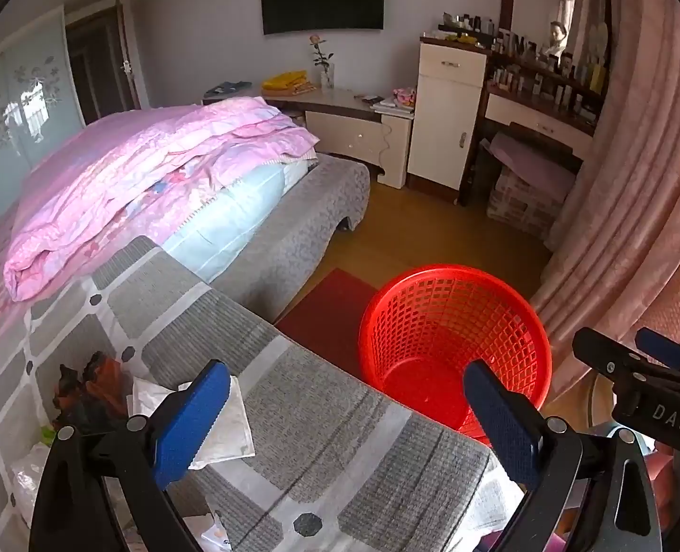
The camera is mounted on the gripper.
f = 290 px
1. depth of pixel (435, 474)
about 5.8in
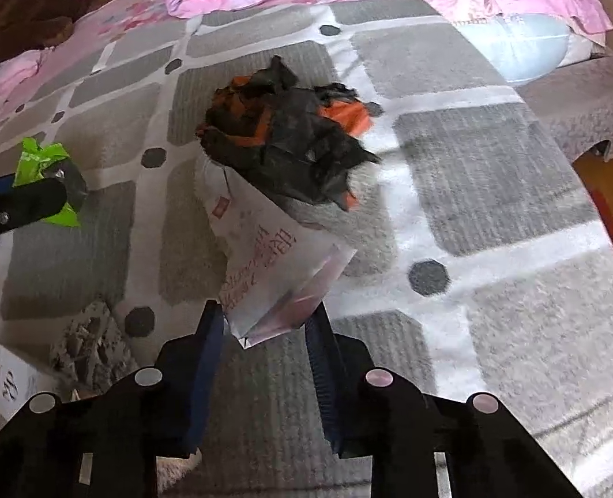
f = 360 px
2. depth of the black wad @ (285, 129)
about 4.7in
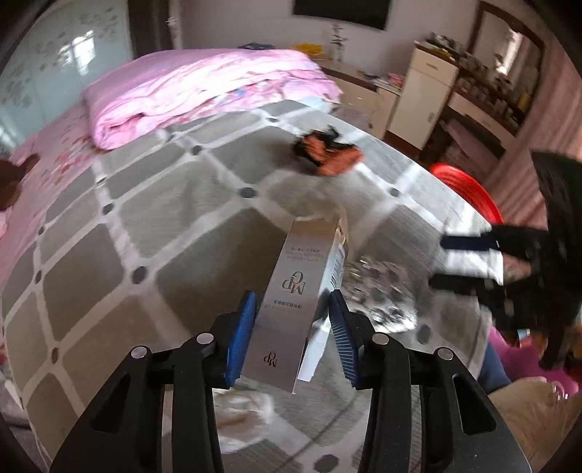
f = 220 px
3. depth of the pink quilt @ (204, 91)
about 22.7in
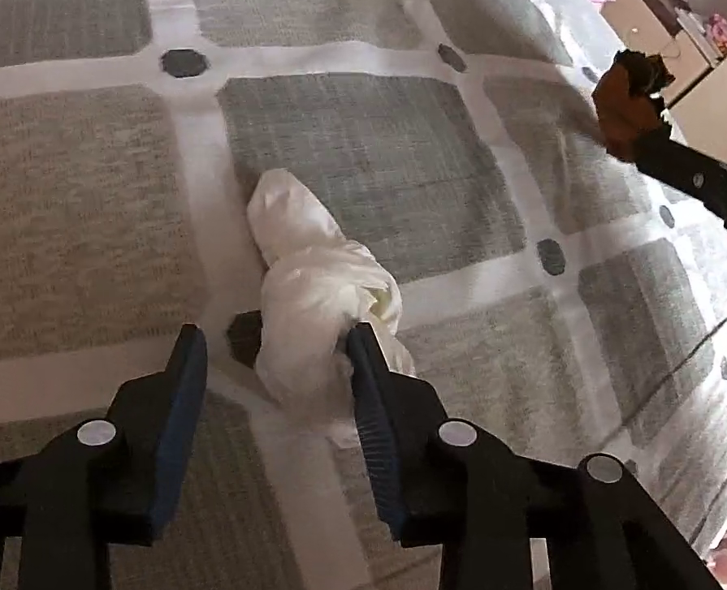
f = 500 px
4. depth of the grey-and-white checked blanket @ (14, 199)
about 4.5in
